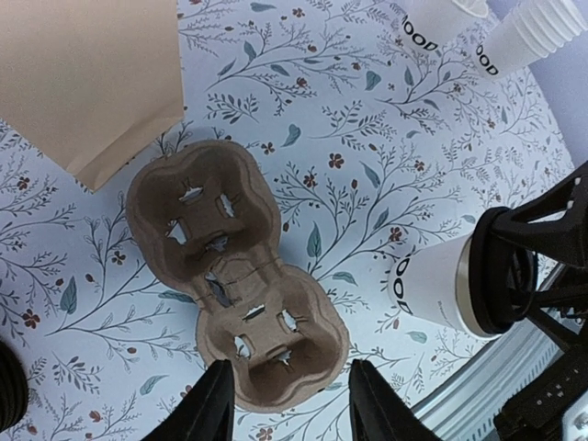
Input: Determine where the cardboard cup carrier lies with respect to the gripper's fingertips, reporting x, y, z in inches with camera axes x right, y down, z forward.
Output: (-1.6, -0.4, 4.9)
